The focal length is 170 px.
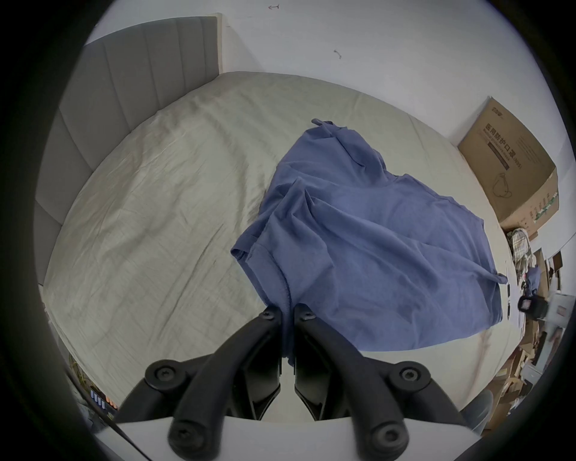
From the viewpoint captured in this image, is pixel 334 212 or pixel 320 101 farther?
pixel 320 101

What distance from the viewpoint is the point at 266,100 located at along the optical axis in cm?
38.1

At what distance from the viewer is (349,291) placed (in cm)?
16.3

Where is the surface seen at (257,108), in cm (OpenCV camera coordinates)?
(-7.7, -30.5, 34.8)

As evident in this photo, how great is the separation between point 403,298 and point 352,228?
4.20 inches

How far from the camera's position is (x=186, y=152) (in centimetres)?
24.9

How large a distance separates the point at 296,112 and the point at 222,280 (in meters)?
0.406

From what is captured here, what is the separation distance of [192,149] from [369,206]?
31.2 centimetres

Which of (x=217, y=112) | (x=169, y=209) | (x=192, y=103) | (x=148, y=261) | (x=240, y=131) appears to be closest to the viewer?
(x=148, y=261)

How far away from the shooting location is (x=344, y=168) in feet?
0.815

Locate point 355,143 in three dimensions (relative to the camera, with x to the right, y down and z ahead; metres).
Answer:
(0.120, -0.157, 0.265)

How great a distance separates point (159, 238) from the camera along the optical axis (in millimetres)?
175

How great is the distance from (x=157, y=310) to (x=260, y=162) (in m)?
0.245

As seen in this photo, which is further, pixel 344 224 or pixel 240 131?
pixel 240 131

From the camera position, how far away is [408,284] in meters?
0.168

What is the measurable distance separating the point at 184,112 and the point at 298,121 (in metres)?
0.318

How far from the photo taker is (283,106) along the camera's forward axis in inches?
14.48

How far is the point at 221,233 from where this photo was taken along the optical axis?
190mm

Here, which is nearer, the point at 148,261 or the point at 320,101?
the point at 148,261

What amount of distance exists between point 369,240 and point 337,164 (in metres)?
0.138

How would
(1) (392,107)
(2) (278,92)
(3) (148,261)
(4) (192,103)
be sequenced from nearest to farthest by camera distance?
(3) (148,261) → (4) (192,103) → (2) (278,92) → (1) (392,107)

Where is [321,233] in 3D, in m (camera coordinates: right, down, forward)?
(0.036, 0.002, 0.182)

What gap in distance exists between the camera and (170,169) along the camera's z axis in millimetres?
227
